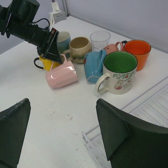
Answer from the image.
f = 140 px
Query: For alignment with the pink mug near x=61, y=76, what lateral step should the arm take? No need to be exact.
Result: It comes to 11 mm to the left.
Query: Tell me how much farther the gripper must advance to line up with the pink mug near x=61, y=76. No need to be exact.
Result: Roughly 263 mm.
